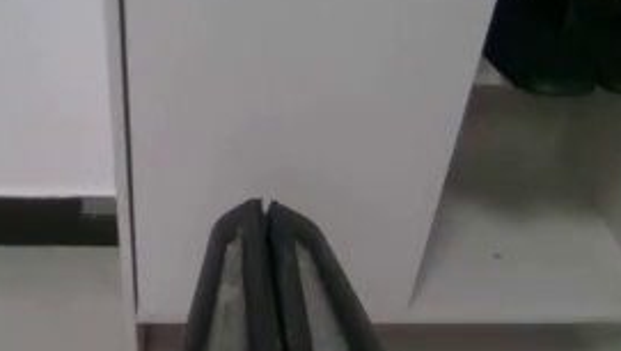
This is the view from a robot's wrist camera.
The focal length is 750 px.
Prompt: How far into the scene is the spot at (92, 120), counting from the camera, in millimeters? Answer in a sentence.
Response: The spot at (92, 120) lies at roughly 788 millimetres from the camera.

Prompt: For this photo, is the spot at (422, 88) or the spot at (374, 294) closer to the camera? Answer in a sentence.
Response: In the depth comparison of the spot at (422, 88) and the spot at (374, 294), the closer one is the spot at (422, 88).

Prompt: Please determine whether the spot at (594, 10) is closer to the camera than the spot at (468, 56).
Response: no

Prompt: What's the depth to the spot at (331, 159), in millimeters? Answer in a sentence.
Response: From where the picture was taken, the spot at (331, 159) is about 549 millimetres away.

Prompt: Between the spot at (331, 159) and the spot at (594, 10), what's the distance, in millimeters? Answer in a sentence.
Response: Measured in 3D, the distance from the spot at (331, 159) to the spot at (594, 10) is 273 millimetres.

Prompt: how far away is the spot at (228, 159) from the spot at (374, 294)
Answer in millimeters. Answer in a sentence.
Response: The real-world distance between the spot at (374, 294) and the spot at (228, 159) is approximately 190 millimetres.

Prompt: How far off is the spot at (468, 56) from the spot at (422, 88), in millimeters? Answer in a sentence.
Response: The direct distance between the spot at (422, 88) and the spot at (468, 56) works out to 34 millimetres.

